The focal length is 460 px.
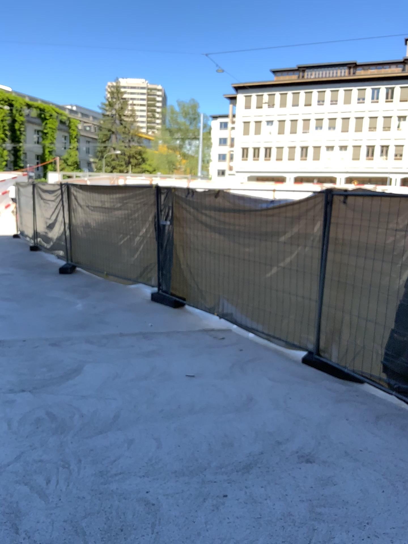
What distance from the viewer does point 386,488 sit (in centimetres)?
266

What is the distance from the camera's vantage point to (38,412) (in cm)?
349

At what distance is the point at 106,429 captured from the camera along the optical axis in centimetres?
324

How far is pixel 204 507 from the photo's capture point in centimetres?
241

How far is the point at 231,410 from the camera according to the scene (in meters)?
3.66

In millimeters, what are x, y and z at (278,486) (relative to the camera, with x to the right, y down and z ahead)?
(422, 1241, 2629)

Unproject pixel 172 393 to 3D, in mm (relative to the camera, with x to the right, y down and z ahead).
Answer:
(-284, 1065, 3975)

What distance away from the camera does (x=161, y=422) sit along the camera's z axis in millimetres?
3381

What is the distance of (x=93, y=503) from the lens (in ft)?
7.89

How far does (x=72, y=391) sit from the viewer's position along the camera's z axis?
3930 mm

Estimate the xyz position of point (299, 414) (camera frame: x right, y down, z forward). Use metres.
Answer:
(0.75, 1.14, 3.63)

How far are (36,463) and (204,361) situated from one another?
7.78ft

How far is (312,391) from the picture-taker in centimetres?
416

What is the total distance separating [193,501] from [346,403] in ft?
6.28

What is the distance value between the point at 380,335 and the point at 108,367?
106 inches
